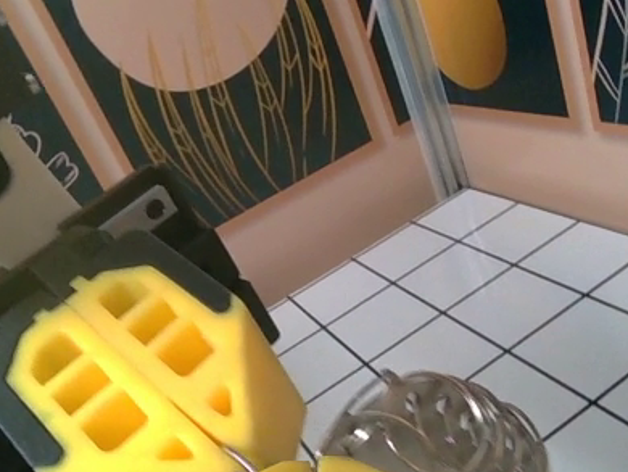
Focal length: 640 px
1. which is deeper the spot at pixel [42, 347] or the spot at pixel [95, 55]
The spot at pixel [95, 55] is deeper.
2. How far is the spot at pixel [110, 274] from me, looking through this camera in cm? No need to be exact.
The spot at pixel [110, 274] sits about 14 centimeters away.
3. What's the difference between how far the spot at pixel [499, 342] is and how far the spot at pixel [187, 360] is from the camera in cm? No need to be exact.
It's 47 centimeters farther away.
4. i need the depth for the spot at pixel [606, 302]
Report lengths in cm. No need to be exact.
59 centimeters from the camera.
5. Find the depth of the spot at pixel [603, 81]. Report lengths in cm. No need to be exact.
Around 64 centimeters.
